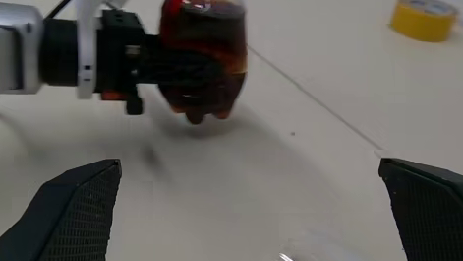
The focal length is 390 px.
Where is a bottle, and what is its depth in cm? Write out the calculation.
Pixel: (203, 11)
Edge pixels: (160, 27), (245, 28)
Size in pixels = √((245 − 160)² + (28 − 27)²) = 85 px
Physical size ≈ 6.8 cm
Depth = focal length × physical size ÷ size in pixels = 390 × 6.8 ÷ 85 = 31.2 cm
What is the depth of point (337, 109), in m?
0.40
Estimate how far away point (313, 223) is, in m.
0.28
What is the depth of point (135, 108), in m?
0.31
